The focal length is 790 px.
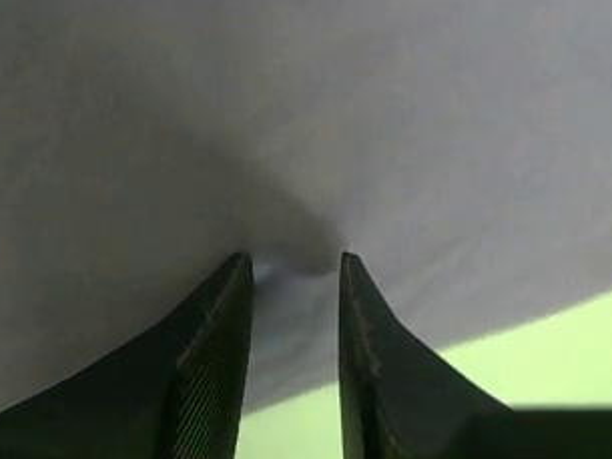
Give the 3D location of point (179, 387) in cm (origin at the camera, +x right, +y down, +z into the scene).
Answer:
(-1.4, 1.7, 8.8)

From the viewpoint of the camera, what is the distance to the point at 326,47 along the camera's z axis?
0.13m

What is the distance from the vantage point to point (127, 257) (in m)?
0.13

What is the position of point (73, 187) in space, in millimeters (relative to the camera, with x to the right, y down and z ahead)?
(-35, -6, 119)

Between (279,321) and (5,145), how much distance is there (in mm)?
70

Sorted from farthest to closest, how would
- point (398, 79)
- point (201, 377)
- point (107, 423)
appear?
point (398, 79) > point (201, 377) > point (107, 423)

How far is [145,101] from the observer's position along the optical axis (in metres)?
0.12

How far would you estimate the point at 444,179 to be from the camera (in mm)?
162

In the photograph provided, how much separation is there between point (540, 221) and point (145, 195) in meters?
0.10

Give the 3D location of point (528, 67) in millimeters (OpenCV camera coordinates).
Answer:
(46, -33, 159)

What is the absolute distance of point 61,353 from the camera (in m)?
0.14

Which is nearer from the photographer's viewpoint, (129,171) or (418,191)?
(129,171)

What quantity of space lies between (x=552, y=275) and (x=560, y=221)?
0.061ft

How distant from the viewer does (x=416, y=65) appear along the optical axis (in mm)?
144

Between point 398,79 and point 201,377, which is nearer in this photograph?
point 201,377

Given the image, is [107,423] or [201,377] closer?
[107,423]

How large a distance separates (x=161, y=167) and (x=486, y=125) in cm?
7.1

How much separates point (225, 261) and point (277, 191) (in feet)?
0.05

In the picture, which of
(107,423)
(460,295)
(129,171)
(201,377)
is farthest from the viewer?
(460,295)

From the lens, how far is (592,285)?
0.708 ft

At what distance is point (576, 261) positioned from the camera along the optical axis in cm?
20.4

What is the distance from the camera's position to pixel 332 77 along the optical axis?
0.14m

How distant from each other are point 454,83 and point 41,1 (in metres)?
0.08
